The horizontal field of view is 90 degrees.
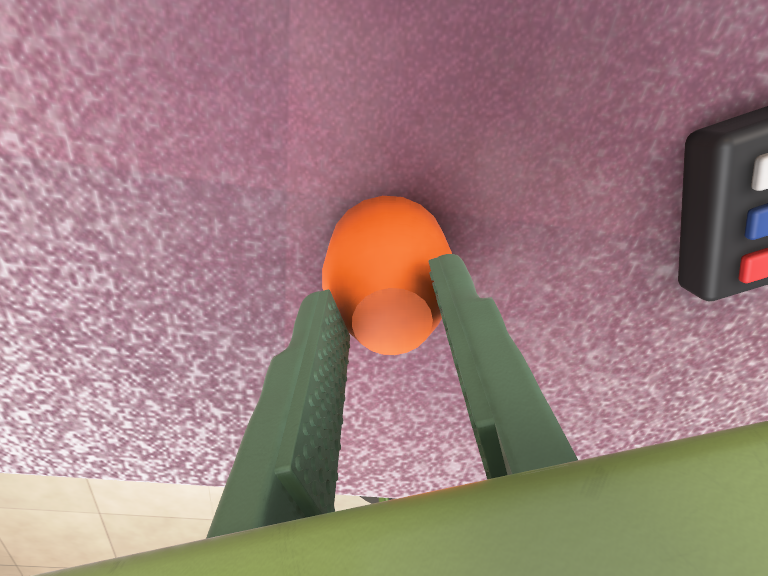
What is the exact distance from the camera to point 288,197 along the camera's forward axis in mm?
171

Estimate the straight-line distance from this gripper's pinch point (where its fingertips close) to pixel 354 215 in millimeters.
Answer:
34

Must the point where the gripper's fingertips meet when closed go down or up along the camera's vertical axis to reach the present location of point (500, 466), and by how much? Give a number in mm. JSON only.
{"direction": "down", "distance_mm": 36}

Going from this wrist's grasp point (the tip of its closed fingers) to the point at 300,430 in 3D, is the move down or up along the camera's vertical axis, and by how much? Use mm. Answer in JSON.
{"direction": "down", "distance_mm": 32}

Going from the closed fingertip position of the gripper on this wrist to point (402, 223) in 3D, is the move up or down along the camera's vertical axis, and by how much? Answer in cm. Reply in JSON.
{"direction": "up", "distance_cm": 2.2}

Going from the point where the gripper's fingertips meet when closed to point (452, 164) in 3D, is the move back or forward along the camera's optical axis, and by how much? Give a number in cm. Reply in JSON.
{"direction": "forward", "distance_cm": 1.9}

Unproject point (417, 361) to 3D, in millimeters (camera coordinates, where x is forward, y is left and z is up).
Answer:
(218, -19, -42)

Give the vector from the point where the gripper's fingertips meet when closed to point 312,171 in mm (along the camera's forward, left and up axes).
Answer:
(19, 32, 49)

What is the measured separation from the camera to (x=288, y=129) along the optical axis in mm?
157

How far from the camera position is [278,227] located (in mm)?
178

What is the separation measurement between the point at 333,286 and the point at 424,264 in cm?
3.5

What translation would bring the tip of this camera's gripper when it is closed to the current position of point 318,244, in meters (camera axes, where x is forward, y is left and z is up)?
(0.036, 0.032, 0.019)

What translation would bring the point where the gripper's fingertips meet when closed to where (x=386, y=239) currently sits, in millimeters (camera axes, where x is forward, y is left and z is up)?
(-10, 0, 16)

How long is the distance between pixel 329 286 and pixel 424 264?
38mm

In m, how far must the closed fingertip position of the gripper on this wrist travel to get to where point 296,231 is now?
0.059

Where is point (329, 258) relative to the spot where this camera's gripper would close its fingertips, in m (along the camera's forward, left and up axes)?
(0.003, 0.022, 0.010)

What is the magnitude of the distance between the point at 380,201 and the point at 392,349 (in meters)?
0.065

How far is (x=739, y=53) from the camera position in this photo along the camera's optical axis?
0.147 m

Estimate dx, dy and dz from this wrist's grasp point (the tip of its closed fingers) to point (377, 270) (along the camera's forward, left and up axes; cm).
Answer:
(-1.7, 0.3, 0.4)

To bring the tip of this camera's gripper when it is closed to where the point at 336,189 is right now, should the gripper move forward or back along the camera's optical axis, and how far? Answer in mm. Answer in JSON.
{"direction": "forward", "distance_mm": 23}
